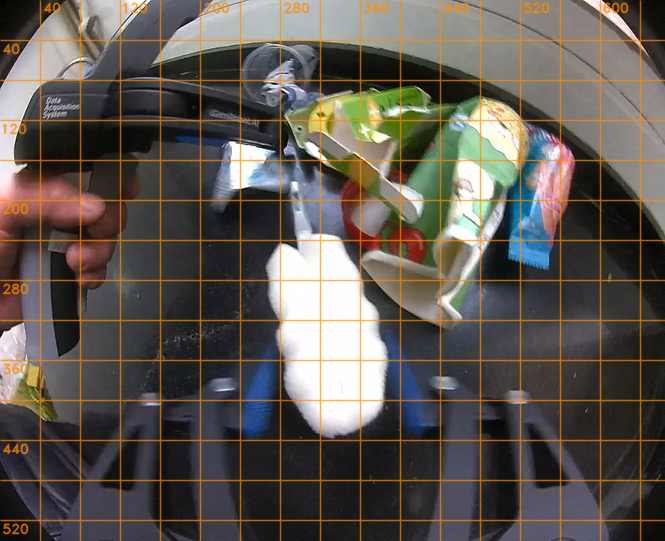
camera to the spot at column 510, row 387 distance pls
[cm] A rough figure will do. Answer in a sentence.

Looking through the camera, the spot at column 510, row 387 is about 11 centimeters away.

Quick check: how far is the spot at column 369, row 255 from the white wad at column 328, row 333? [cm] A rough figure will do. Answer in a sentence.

Measured point to point, the spot at column 369, row 255 and the white wad at column 328, row 333 are 6 centimeters apart.

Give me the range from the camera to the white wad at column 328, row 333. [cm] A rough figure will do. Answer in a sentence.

Looking through the camera, the white wad at column 328, row 333 is about 8 centimeters away.

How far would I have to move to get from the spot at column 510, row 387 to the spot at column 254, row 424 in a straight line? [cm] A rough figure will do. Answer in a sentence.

As the crow flies, the spot at column 510, row 387 to the spot at column 254, row 424 is 13 centimeters.

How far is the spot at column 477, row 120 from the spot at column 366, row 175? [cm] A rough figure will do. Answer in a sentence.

Between the spot at column 477, row 120 and the spot at column 366, row 175, the distance is 7 centimeters.

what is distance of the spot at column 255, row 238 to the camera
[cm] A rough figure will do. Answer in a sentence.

Seen from the camera, the spot at column 255, row 238 lies at a depth of 15 centimeters.

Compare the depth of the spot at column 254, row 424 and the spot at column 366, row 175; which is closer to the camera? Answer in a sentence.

Measured from the camera, the closer of the spot at column 254, row 424 and the spot at column 366, row 175 is the spot at column 254, row 424.

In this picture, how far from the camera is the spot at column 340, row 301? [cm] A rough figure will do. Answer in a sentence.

The image puts the spot at column 340, row 301 at a depth of 9 centimeters.

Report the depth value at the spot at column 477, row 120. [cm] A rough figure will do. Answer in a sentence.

The spot at column 477, row 120 is at a depth of 10 centimeters.

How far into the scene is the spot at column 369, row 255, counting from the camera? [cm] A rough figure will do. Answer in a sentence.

The camera sees the spot at column 369, row 255 at a depth of 12 centimeters.

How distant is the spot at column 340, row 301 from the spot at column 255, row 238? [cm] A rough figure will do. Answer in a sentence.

The 3D distance between the spot at column 255, row 238 and the spot at column 340, row 301 comes to 9 centimeters.

